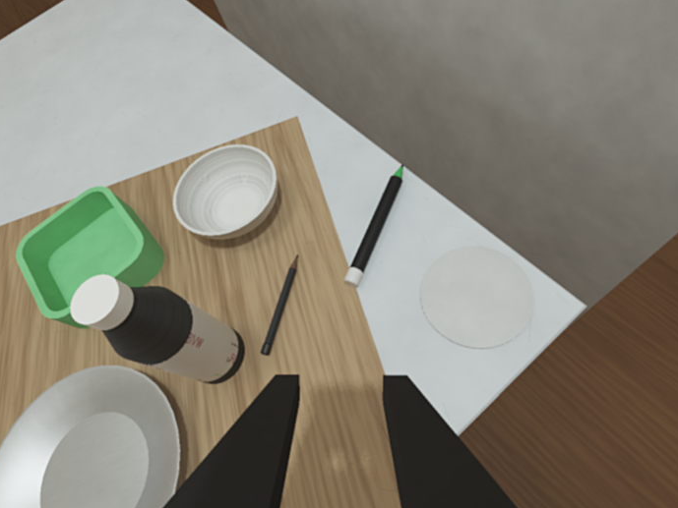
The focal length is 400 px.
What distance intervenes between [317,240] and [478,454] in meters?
0.708

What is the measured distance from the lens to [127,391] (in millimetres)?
351

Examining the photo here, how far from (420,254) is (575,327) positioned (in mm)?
744

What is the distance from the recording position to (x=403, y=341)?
0.337 m

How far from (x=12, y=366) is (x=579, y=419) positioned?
974 millimetres

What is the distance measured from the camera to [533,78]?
1.165 feet

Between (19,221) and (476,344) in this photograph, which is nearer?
(476,344)

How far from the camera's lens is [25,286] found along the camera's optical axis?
444 millimetres

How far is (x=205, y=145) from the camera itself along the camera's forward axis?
0.489m

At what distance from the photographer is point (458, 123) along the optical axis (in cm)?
48.7

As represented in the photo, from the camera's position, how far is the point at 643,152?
12.56 inches

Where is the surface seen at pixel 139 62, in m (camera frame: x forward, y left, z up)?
(0.593, 0.296, 0.284)

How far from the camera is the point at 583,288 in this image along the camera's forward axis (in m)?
0.510

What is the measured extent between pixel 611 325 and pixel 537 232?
576mm

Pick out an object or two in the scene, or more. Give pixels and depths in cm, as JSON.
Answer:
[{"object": "pencil", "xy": [279, 309], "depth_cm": 36.3}, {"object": "plate", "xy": [89, 452], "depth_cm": 34.3}, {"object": "tray", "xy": [87, 251], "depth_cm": 44.5}, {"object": "bottle", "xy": [159, 329], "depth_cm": 25.4}, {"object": "marker", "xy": [374, 229], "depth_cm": 37.3}, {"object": "bowl", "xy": [226, 192], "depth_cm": 44.2}]

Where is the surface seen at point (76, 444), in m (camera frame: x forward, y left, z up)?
(0.349, 0.229, -0.167)

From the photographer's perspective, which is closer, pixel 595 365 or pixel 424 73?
pixel 424 73

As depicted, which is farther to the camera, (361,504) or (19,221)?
(19,221)
